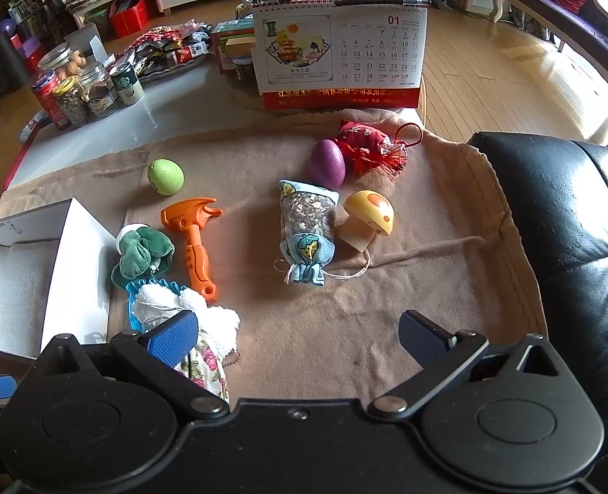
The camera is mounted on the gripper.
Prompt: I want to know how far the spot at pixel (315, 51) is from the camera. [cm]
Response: It's 33.9cm away.

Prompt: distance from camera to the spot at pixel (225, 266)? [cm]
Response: About 34.1cm.

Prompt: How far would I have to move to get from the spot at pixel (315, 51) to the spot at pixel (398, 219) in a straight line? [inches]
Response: Around 9.3in.

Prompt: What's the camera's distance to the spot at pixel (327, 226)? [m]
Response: Depth: 0.316m.

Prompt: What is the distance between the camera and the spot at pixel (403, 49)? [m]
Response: 0.320m.

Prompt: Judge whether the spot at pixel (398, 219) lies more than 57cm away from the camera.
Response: nope

